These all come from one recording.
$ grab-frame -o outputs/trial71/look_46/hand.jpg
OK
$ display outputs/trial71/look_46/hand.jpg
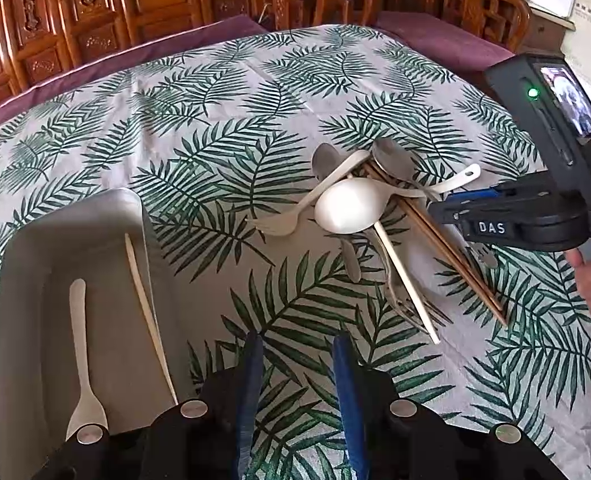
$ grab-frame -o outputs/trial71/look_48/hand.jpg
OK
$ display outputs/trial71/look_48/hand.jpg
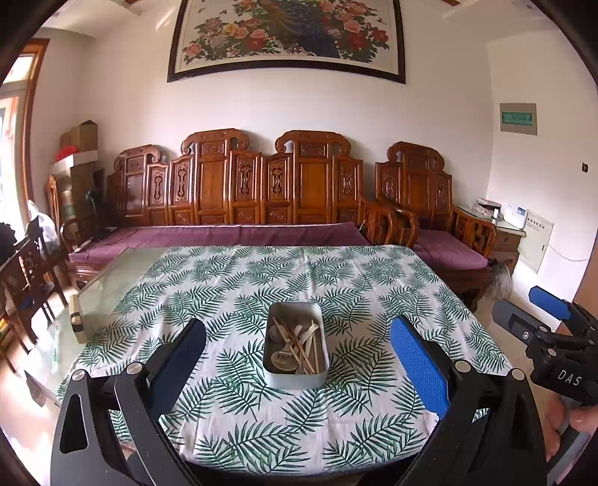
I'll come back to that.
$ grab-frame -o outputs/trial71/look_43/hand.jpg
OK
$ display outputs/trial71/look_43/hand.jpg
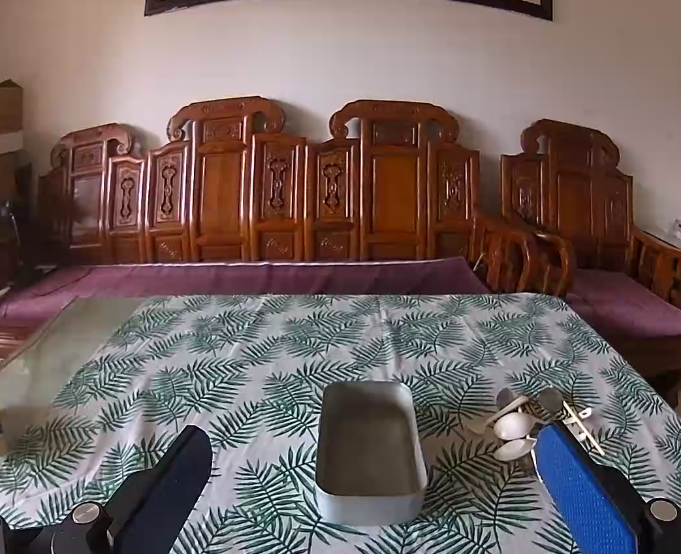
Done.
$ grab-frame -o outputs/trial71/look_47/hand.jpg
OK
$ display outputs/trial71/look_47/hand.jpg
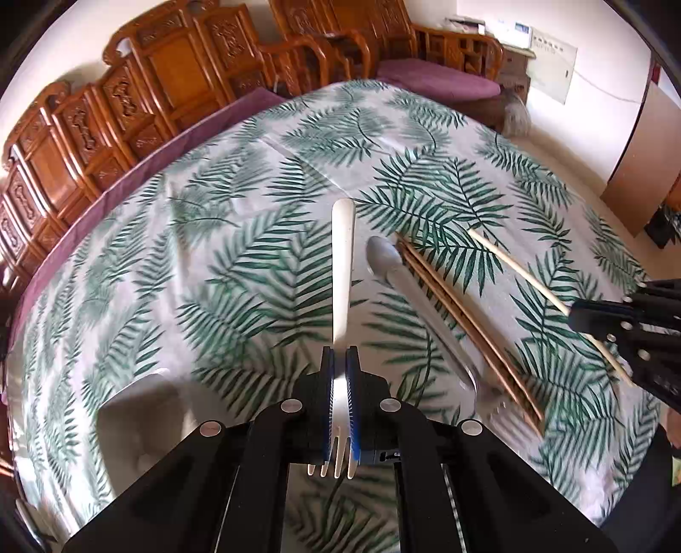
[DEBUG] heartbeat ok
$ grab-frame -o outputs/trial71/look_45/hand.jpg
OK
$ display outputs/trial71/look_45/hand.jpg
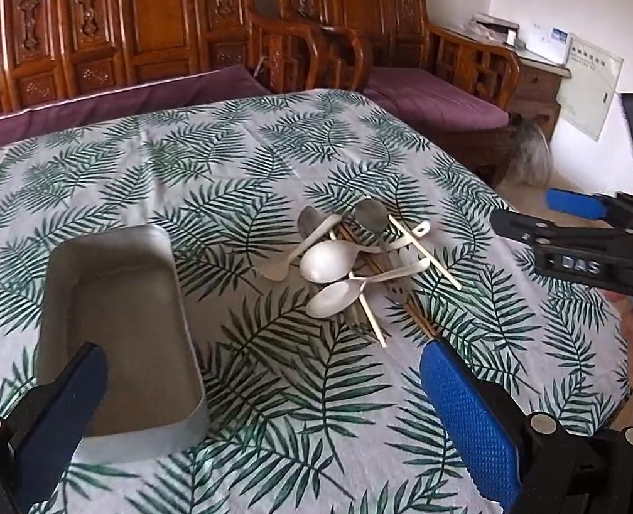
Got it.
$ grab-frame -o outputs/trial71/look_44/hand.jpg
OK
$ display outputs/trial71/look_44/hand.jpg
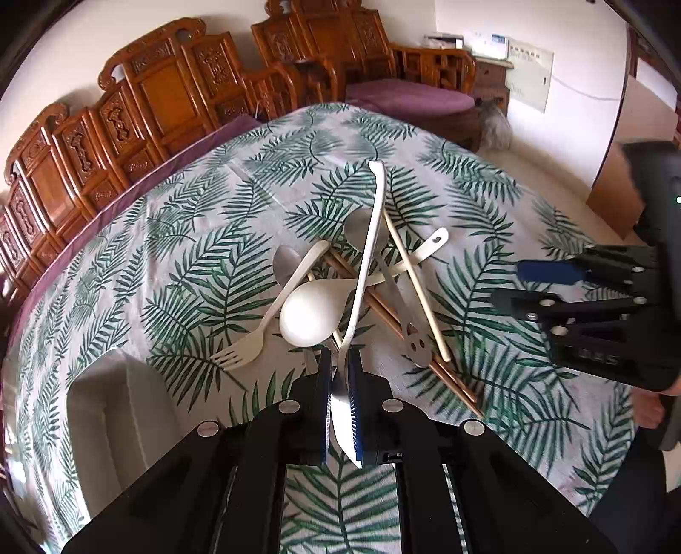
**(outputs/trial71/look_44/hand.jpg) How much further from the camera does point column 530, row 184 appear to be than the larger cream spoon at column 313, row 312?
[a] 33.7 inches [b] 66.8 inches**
[a]

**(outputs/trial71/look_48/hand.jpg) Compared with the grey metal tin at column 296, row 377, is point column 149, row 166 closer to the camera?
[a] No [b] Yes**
[a]

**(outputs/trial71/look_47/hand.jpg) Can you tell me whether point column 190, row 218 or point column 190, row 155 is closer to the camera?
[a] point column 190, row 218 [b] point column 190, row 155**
[a]

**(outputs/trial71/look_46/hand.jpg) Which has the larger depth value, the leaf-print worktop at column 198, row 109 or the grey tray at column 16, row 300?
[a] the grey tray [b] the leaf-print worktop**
[b]

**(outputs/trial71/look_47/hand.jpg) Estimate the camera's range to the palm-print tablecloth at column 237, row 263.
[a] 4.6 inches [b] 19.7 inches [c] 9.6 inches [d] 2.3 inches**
[c]

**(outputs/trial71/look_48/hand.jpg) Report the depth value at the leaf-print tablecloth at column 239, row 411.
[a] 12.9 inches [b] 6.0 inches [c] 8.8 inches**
[a]

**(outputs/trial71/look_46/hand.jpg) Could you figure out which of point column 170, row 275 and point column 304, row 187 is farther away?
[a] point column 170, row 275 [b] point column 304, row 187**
[b]

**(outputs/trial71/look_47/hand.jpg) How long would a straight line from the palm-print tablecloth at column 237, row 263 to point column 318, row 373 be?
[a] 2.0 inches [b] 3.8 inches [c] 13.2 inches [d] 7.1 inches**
[d]

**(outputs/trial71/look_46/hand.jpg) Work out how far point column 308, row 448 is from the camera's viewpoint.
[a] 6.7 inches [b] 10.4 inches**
[a]

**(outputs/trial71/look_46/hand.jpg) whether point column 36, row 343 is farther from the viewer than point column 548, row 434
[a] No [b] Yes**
[b]

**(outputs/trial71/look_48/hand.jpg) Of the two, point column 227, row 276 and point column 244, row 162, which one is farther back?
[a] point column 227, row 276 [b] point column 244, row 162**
[b]

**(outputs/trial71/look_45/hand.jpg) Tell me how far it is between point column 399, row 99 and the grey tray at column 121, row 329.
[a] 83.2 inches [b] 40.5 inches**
[b]

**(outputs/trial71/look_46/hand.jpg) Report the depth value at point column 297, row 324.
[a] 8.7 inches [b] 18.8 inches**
[a]

